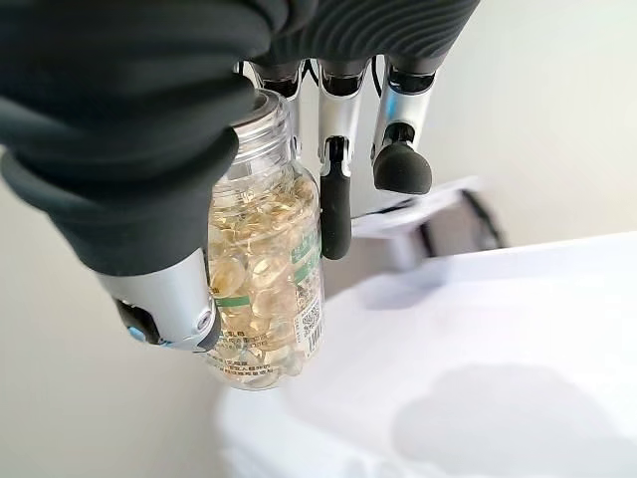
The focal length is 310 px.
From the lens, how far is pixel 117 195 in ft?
0.177

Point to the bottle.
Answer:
[264,289]
